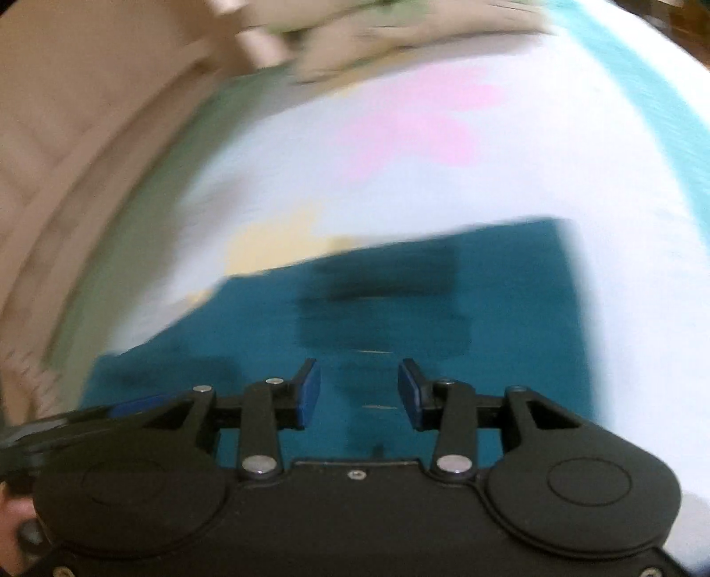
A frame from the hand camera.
pixel (460, 207) depth estimate	0.27 m.
true distance pixel (488, 179) to pixel (235, 171)	0.42 m.
greater camera distance (pixel (94, 357), pixel (541, 209))	Pixel (94, 357).
pixel (161, 252) camera depth	0.48 m.
foreground pick, pixel (488, 179) vs pixel (235, 171)	Pixel (488, 179).
lens-to-pixel (396, 115) distance	0.39 m.
d(pixel (541, 209), pixel (161, 252))	0.54 m.
